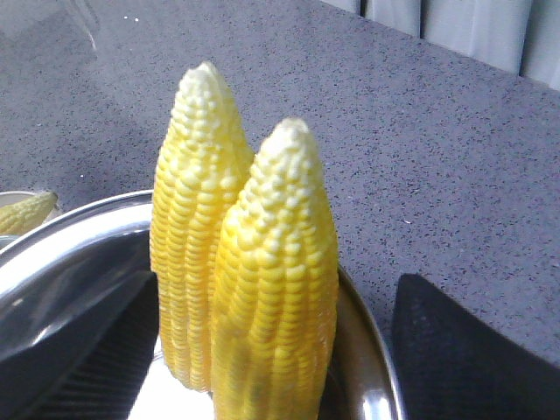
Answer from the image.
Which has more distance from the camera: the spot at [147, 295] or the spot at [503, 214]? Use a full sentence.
Of the spot at [503, 214] and the spot at [147, 295], the one sitting further away is the spot at [503, 214].

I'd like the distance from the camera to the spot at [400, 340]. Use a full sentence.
The distance between the lens and the spot at [400, 340] is 11.5 centimeters.

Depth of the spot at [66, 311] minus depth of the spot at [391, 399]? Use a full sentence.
With the spot at [391, 399] set to zero depth, the spot at [66, 311] sits at 9.8 centimeters.

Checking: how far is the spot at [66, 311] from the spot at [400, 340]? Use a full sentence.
The Euclidean distance from the spot at [66, 311] to the spot at [400, 340] measures 20.6 centimeters.

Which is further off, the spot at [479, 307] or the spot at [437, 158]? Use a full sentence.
Looking at the spot at [479, 307] and the spot at [437, 158], the one further back is the spot at [437, 158].

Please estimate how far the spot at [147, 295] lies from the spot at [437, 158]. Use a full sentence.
The direct distance between the spot at [147, 295] and the spot at [437, 158] works out to 33.1 centimeters.

